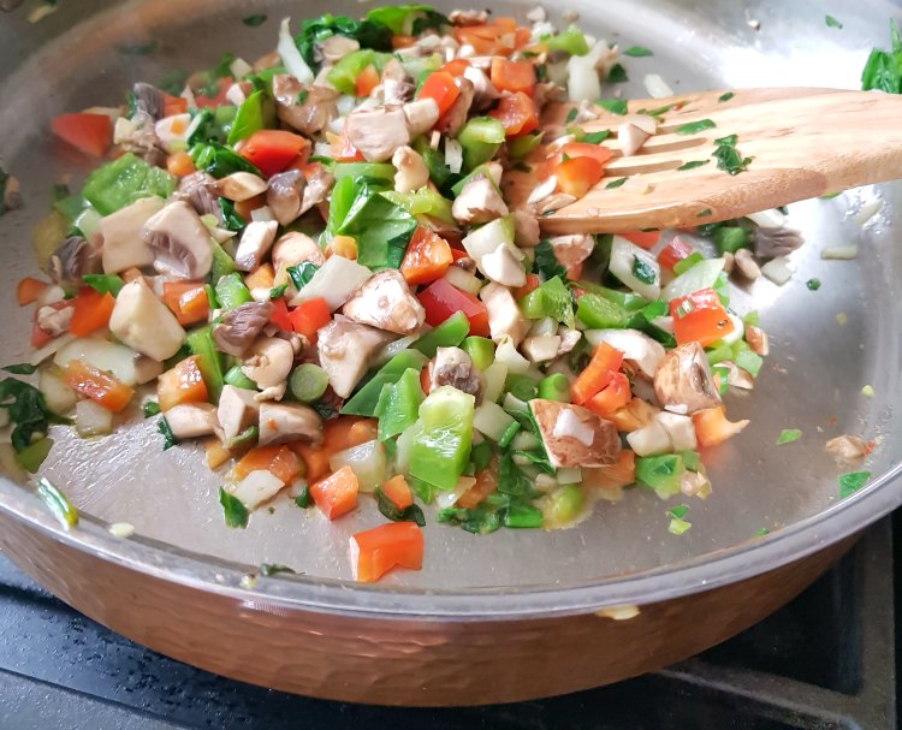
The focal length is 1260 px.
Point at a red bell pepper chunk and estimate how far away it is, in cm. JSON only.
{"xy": [451, 304], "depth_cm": 33.9}
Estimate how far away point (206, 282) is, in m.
0.35
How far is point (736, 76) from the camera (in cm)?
44.3
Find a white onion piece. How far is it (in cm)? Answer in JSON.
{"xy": [292, 54], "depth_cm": 42.0}
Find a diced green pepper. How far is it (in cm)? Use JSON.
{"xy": [444, 334], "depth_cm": 33.5}
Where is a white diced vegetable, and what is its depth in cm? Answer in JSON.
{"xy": [635, 268], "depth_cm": 36.3}
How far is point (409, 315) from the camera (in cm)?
32.5
